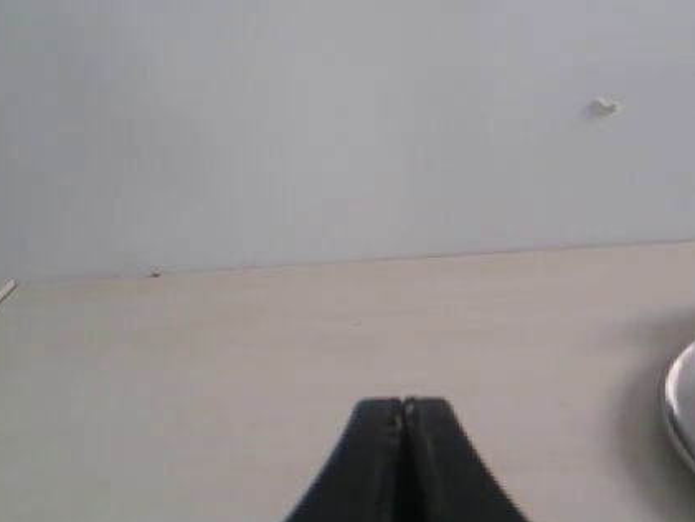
* **front-most of the spot at (629, 126), the spot at (52, 511):** the spot at (52, 511)
* **dist the spot at (572, 116) to the spot at (629, 126):** 5 cm
* **depth at the spot at (505, 514):** 8 cm
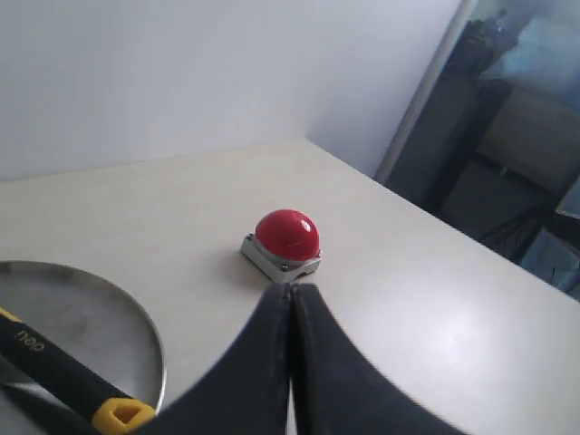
* **front-most of the spot at (535, 243), the spot at (109, 353):** the spot at (109, 353)
* **dist the spot at (83, 74) to the spot at (517, 404):** 67 cm
* **depth at the spot at (187, 202):** 68 cm
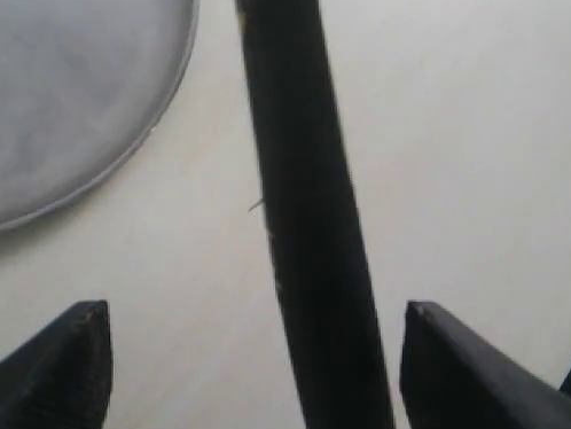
* **front-most of the spot at (259, 333), the spot at (547, 317):** the spot at (259, 333)
* **dist the spot at (259, 333) to the spot at (466, 375):** 23 cm
* **depth at the spot at (32, 288):** 28 cm
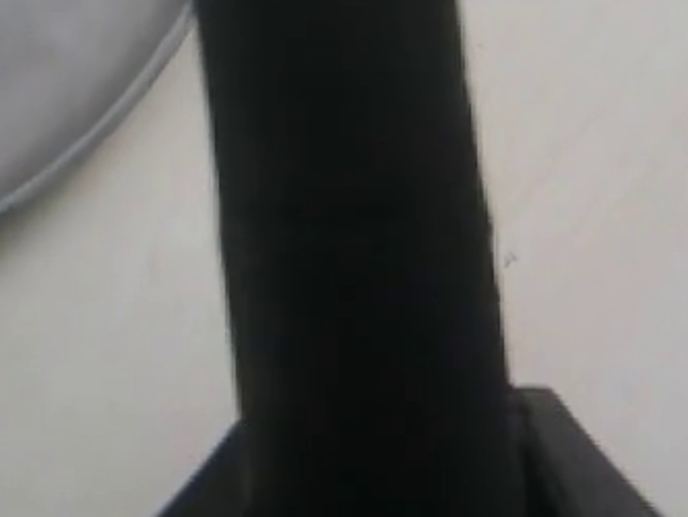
* **front-most of the spot at (377, 408), the spot at (558, 58):** the spot at (377, 408)
* **dist the spot at (298, 284) to the spot at (377, 408):** 1 cm
* **depth at the spot at (60, 154):** 25 cm
